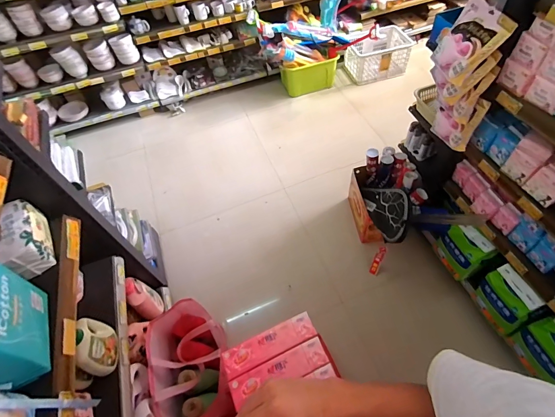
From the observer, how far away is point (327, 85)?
7.839 ft

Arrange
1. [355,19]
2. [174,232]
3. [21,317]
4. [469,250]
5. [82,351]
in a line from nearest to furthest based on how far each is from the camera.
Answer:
[21,317] → [82,351] → [469,250] → [174,232] → [355,19]

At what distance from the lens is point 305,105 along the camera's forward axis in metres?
2.337

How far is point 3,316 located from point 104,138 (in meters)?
1.994

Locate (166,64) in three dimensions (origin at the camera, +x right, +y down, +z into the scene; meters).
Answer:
(-0.801, -1.053, 2.308)

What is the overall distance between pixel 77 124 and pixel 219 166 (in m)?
1.066

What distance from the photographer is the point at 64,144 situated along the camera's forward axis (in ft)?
3.978

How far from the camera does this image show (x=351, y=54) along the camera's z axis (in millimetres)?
2276

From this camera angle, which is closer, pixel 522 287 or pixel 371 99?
pixel 522 287

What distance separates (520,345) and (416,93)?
42.73 inches

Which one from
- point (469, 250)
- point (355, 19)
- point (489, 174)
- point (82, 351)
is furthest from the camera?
point (355, 19)

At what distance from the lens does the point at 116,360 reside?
3.447ft

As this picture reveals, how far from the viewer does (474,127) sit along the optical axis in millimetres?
1058

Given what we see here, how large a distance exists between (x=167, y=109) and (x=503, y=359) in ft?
8.142

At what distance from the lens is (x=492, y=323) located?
52.53 inches

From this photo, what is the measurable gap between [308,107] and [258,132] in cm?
41.8

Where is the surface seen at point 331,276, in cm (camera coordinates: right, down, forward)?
(29.0, 34.6, 167.3)

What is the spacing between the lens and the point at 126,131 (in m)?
2.417

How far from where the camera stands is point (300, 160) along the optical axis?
2214mm

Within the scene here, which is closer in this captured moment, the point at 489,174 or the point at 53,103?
the point at 489,174

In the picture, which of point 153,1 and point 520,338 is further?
point 153,1

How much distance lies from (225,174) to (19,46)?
140.1cm

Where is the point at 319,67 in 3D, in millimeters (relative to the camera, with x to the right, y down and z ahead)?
(317, -1041, 2256)
